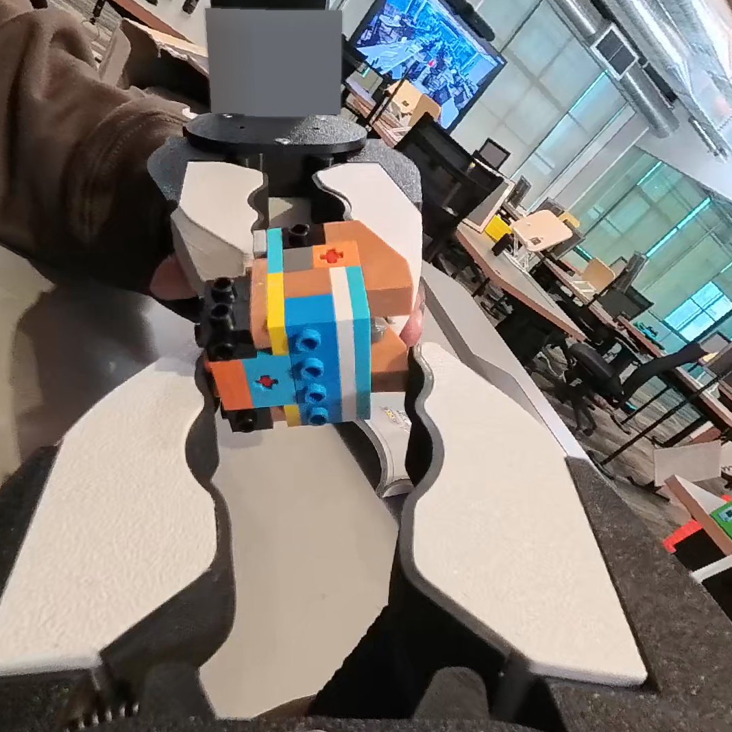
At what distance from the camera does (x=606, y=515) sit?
3.34 inches

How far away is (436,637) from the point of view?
7.1 cm

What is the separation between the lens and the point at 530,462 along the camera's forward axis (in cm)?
9.4

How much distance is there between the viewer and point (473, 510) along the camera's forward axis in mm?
83

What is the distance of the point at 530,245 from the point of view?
3.071 m

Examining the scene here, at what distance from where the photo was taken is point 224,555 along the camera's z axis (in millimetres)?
72

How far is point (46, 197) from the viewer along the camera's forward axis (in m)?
0.276

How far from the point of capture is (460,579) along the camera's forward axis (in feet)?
0.237

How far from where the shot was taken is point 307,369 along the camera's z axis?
11.0 centimetres
